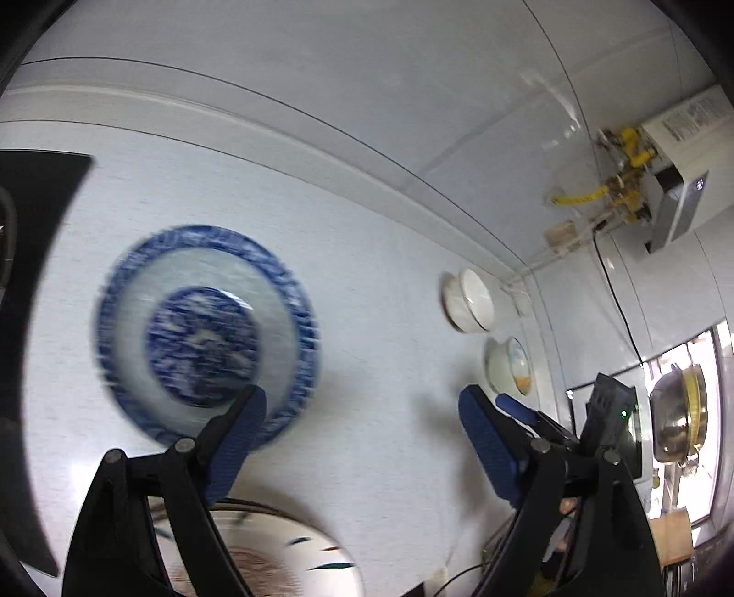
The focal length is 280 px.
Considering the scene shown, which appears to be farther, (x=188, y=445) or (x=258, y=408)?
(x=258, y=408)

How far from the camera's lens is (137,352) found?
0.161 m

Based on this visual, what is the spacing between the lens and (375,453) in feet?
0.885

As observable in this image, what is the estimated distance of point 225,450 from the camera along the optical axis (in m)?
0.071

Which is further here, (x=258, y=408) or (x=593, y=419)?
(x=593, y=419)

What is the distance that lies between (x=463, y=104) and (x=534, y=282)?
666 mm

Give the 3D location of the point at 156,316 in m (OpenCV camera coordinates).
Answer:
(-0.166, 0.006, 0.181)

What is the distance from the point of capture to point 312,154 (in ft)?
1.054

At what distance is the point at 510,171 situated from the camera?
387 millimetres

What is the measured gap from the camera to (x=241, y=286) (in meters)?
0.238

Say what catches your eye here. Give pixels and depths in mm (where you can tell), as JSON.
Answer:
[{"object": "white bowl", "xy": [471, 300]}, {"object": "blue-and-white patterned plate", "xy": [206, 340], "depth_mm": 204}, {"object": "water heater", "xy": [678, 175]}, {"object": "patterned bowl", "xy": [511, 368], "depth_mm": 441}]

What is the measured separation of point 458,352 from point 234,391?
14.14 inches

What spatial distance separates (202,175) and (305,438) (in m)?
0.294

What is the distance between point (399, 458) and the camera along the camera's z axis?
0.286m

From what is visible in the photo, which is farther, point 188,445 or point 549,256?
point 549,256

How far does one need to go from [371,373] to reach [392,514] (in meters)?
0.167

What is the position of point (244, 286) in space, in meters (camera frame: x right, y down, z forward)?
(-0.108, -0.020, 0.238)

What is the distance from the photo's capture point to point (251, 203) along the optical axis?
0.284 metres
